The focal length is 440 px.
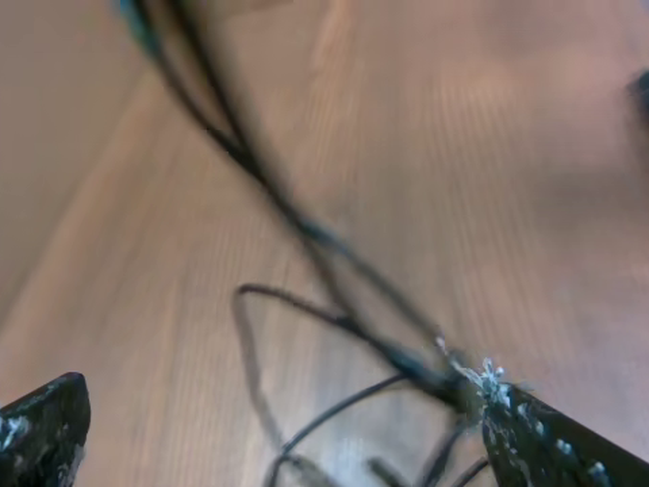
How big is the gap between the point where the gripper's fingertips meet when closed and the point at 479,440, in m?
0.28

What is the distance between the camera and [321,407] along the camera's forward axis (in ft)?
1.22

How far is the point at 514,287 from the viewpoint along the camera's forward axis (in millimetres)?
390

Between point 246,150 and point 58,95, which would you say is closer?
point 246,150

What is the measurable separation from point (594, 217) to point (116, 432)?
486mm

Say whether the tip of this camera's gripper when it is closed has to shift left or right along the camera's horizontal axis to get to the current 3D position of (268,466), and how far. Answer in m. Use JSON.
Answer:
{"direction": "left", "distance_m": 0.039}

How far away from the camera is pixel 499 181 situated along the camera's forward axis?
45.9 centimetres

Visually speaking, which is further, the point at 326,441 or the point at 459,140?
the point at 459,140

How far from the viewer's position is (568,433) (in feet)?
0.24

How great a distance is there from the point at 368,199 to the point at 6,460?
1.465 feet

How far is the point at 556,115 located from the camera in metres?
0.49

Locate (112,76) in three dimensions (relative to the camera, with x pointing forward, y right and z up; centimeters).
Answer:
(76.8, -38.4, 30.3)

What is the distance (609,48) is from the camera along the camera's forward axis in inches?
20.89

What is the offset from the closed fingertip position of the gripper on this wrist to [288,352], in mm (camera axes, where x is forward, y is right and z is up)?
(314, -27, -68)

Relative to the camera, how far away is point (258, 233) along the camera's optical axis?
506mm

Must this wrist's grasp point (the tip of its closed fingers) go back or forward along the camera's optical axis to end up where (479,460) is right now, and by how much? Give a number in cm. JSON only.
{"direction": "forward", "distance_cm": 22.6}

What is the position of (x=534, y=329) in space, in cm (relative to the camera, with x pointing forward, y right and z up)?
(36.5, 16.9, -6.9)

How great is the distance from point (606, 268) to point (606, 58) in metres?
0.29

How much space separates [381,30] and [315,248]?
16.10 inches

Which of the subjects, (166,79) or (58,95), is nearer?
(58,95)

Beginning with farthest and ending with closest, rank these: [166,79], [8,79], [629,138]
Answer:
[166,79], [8,79], [629,138]

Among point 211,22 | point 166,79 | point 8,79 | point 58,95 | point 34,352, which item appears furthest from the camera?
point 211,22

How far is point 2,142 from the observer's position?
0.56 m

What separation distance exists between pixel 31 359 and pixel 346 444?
387 mm

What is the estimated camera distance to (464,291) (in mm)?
399

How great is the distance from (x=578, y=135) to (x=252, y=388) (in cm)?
41.3

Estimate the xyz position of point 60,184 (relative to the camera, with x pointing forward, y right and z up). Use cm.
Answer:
(63.8, -40.2, 8.9)
